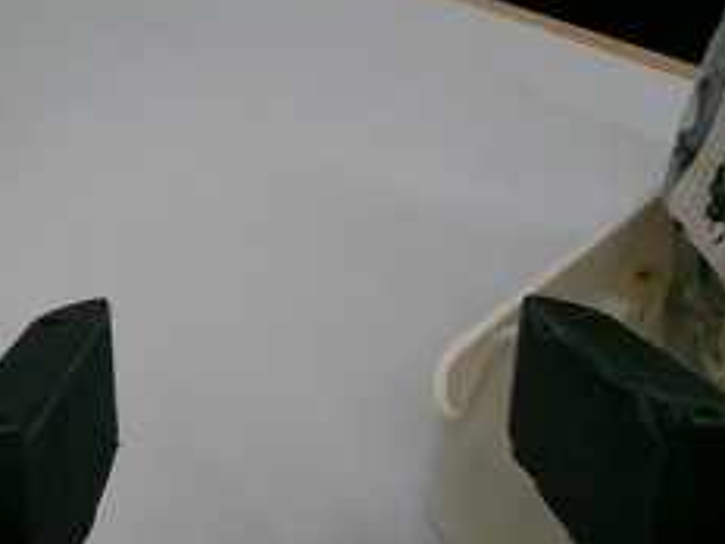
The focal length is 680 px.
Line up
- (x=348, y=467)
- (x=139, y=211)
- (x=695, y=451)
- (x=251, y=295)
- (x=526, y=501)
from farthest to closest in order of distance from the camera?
1. (x=139, y=211)
2. (x=251, y=295)
3. (x=348, y=467)
4. (x=526, y=501)
5. (x=695, y=451)

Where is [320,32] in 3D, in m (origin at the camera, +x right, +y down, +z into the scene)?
(-0.029, -0.157, 0.454)

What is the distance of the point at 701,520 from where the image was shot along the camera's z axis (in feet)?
0.24

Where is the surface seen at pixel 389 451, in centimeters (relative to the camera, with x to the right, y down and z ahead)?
(0.8, 5.5, 21.1)

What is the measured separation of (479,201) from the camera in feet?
1.05

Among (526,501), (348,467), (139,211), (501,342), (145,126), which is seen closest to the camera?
(526,501)

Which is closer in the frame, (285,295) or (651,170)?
(285,295)

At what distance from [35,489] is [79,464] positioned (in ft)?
0.04

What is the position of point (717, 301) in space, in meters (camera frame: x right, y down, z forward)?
(0.089, 0.008, 0.188)

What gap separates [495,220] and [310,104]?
0.422 feet

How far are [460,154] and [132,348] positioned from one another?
0.640 ft

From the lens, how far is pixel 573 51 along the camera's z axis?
46.0 centimetres

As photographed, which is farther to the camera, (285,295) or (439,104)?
(439,104)

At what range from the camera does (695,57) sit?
6.859 feet

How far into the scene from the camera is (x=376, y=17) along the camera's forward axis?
48.3cm

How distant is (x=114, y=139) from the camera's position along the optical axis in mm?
332

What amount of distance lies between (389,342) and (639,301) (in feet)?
0.28

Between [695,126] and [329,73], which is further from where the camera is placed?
[329,73]

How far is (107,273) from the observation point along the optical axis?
0.26 m

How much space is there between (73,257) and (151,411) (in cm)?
8.7

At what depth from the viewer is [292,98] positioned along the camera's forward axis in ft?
1.25

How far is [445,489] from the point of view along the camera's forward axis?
18.0cm

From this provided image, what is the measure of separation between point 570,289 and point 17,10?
424 millimetres
